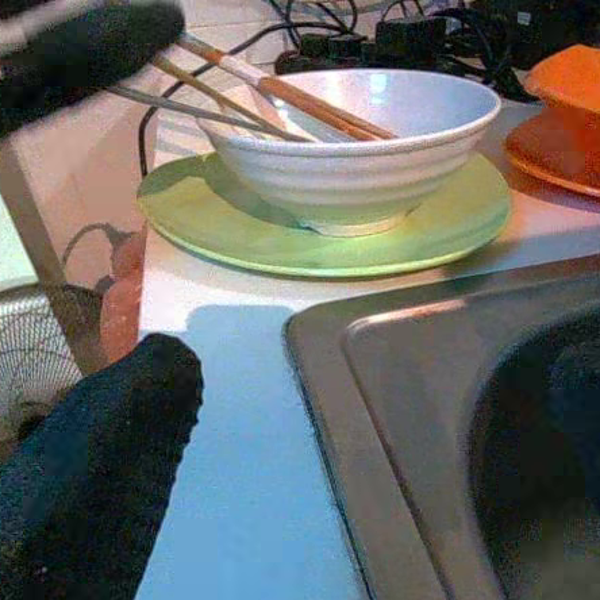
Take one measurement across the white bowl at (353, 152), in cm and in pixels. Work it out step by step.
Actual size ≈ 11.8 cm
Opposite edges: (218, 152), (470, 152)
Apparent size = 470 − 218 = 252 px
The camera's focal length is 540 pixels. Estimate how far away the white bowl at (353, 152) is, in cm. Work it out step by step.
Depth = focal length × actual size / apparent size = 540 × 11.8 / 252 = 25.3 cm
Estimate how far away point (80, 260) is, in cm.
96.5
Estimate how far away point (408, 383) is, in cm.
20.7
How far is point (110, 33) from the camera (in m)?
0.18
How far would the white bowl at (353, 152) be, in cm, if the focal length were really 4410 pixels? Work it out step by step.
Depth = focal length × actual size / apparent size = 4410 × 11.8 / 252 = 206.5 cm
